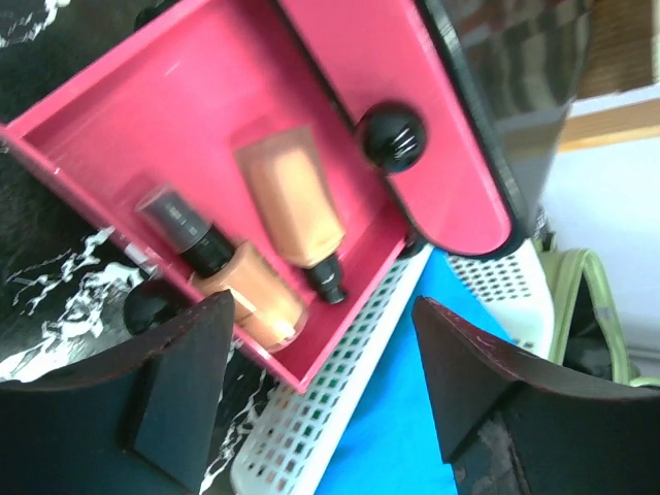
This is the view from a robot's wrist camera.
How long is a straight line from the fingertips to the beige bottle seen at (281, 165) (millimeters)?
approximately 82 millimetres
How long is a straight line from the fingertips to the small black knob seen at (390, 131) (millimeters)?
approximately 72 millimetres
